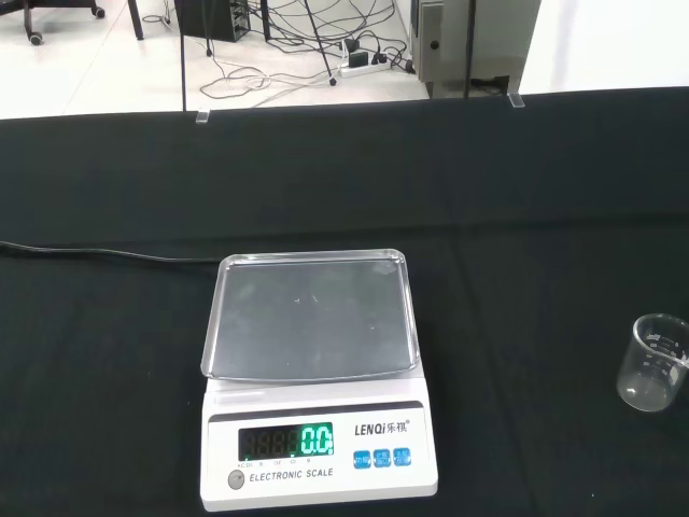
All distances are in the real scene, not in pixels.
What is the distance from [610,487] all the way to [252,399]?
304 millimetres

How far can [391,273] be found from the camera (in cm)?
63.7

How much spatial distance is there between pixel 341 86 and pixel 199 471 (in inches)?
91.81

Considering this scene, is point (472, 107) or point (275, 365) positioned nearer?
point (275, 365)

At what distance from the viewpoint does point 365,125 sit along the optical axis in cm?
100.6

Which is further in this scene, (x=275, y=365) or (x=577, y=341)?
(x=577, y=341)

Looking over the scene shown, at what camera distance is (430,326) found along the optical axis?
0.683 metres

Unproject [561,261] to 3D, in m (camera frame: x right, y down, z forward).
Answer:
(0.246, 0.002, 0.760)

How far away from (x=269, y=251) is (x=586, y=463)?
409 millimetres

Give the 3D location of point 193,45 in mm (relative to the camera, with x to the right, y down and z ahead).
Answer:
(-703, -976, 3019)

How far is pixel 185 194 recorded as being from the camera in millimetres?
873

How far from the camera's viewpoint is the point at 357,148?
958 millimetres

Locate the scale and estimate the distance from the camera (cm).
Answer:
(314, 381), 55.3 cm

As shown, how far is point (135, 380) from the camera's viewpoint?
634 millimetres

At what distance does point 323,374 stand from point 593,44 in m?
1.447

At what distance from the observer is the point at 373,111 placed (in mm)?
1038

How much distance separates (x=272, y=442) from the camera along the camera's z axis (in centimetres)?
53.6

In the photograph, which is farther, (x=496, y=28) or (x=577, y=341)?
(x=496, y=28)
